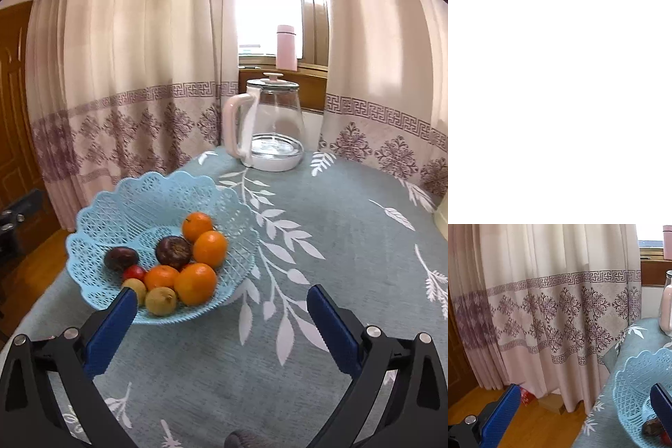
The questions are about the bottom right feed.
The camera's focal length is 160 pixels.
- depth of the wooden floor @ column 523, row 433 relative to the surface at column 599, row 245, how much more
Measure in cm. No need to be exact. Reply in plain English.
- Subtracting the depth of the surface at column 599, row 245 from that of the wooden floor @ column 523, row 433 gives 41 cm.
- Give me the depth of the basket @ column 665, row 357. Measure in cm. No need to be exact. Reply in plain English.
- The estimated depth of the basket @ column 665, row 357 from the camera is 25 cm.
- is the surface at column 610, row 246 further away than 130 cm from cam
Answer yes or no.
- no
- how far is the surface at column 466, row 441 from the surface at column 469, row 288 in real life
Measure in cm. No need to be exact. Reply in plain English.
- From the surface at column 469, row 288 to the surface at column 466, row 441 it is 129 cm.
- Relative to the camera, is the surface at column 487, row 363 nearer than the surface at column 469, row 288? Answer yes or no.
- no
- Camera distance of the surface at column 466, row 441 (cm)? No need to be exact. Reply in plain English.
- From where the picture was taken, the surface at column 466, row 441 is about 5 cm away.
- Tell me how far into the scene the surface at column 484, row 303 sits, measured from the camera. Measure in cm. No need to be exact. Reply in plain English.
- The surface at column 484, row 303 has a depth from the camera of 114 cm.
